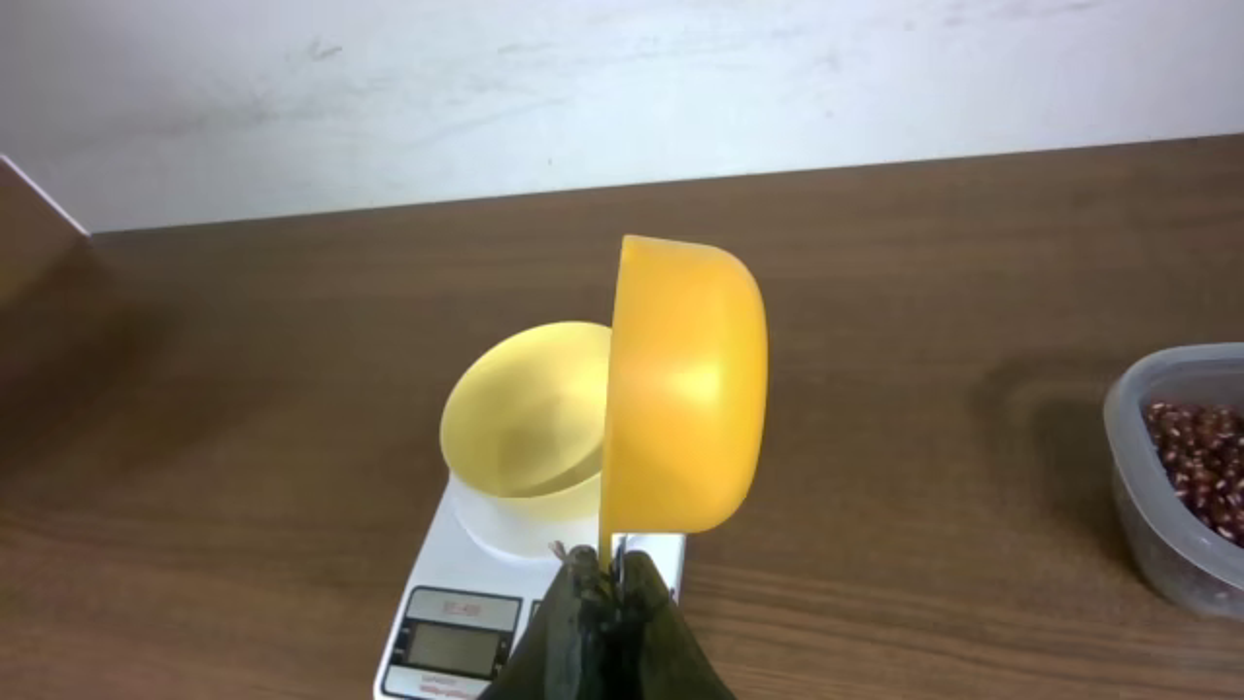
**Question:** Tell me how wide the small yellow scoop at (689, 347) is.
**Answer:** 2.4 centimetres.

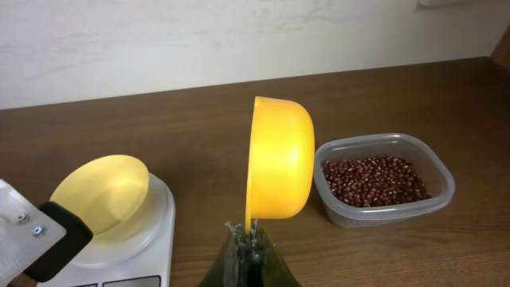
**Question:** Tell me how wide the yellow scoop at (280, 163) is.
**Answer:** 2.5 centimetres.

